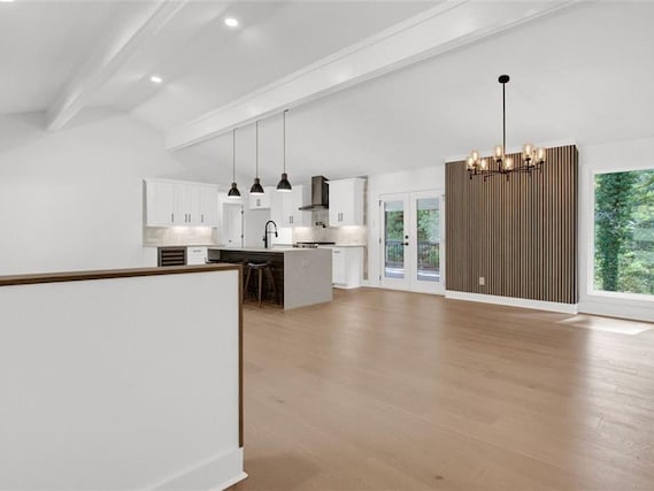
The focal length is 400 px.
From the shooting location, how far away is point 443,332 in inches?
179

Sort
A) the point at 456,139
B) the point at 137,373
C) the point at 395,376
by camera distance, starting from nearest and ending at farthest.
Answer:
the point at 137,373 < the point at 395,376 < the point at 456,139

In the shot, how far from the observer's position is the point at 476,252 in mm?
6748

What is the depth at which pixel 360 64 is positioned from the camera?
446 centimetres

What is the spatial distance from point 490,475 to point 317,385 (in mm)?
1399

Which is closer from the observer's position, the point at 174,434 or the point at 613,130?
the point at 174,434

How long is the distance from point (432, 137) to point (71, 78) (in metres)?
5.33

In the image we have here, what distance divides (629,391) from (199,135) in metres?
7.36

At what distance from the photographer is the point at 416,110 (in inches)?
230

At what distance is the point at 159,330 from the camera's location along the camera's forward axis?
5.43 feet

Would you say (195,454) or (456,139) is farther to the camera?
(456,139)

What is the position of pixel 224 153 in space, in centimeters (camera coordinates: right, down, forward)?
(-234, -211, 930)

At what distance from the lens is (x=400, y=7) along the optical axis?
3.74 meters

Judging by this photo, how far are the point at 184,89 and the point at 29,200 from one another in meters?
3.46

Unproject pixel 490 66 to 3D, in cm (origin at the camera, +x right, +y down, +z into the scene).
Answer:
(185, -202, 448)

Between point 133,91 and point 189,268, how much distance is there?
6.33 meters

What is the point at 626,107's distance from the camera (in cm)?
470

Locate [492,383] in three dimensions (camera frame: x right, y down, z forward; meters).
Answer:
(1.24, 1.03, 2.96)

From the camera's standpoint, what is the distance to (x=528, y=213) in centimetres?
610

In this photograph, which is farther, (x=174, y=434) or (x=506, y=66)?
(x=506, y=66)

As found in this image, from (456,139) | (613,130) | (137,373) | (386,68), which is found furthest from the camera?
(456,139)

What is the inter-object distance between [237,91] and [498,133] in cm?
399

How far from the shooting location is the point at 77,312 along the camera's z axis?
1.46 meters
